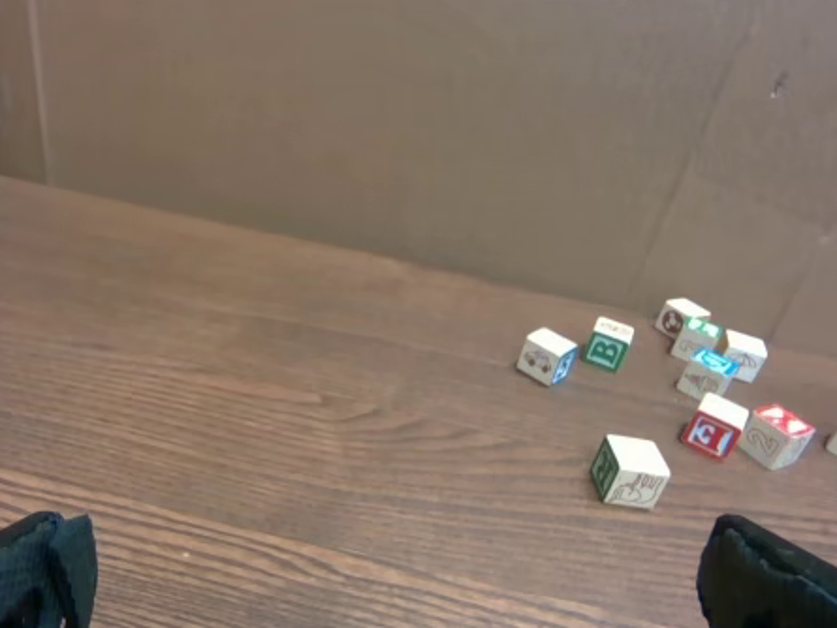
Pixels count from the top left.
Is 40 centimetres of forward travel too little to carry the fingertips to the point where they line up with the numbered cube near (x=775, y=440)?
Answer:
No.
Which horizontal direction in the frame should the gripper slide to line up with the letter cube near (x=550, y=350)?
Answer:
right
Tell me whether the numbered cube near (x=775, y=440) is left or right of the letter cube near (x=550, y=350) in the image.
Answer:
right
